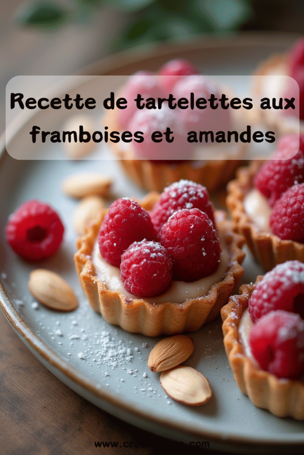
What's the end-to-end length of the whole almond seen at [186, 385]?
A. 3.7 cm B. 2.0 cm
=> B. 2.0 cm
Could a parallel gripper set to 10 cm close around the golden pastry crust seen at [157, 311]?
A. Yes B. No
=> A. Yes
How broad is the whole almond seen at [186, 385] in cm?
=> 1.4 cm
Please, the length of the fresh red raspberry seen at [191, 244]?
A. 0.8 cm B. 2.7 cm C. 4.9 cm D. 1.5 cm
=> B. 2.7 cm
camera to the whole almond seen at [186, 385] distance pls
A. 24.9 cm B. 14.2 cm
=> A. 24.9 cm
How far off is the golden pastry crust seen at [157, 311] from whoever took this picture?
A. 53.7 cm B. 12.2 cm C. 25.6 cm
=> C. 25.6 cm
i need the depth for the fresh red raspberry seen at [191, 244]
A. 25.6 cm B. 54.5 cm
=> A. 25.6 cm
